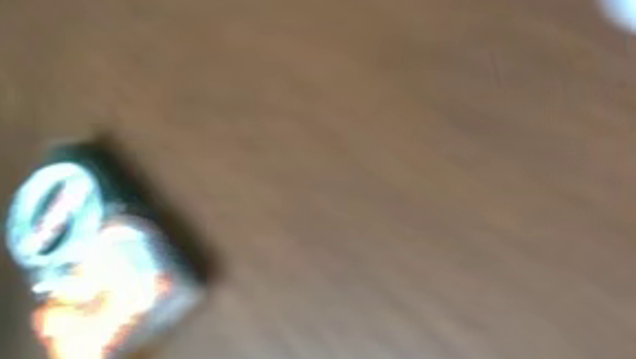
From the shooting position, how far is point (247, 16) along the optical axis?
35.8 centimetres

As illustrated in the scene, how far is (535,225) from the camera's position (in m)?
0.278

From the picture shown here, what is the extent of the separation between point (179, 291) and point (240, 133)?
3.20 inches

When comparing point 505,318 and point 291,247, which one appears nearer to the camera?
point 505,318

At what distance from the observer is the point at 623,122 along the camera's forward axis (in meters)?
0.274

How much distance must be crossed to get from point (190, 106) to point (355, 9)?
0.311 ft

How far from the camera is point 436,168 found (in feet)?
0.981

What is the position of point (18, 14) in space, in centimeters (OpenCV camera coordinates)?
(-19.4, -10.8, 44.3)

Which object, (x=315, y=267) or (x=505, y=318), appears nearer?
(x=505, y=318)

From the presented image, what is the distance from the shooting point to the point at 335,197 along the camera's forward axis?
31.6 centimetres

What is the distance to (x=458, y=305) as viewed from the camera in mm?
283

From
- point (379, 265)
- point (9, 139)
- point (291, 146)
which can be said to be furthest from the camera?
point (9, 139)

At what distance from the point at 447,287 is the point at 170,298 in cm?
12.3

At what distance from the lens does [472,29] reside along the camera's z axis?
12.06 inches

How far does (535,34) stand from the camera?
0.967ft

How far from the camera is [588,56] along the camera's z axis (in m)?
0.285

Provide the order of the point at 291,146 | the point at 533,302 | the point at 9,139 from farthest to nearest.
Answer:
the point at 9,139 → the point at 291,146 → the point at 533,302

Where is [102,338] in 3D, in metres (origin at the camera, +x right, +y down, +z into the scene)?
(-0.099, 0.073, 0.316)

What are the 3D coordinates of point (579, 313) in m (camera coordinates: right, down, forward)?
(0.090, 0.047, 0.265)

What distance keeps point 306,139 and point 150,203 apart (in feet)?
0.299

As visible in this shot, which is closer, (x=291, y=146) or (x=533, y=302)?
(x=533, y=302)

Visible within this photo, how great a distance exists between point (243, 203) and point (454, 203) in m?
0.098

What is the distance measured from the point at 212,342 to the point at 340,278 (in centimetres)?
6.9
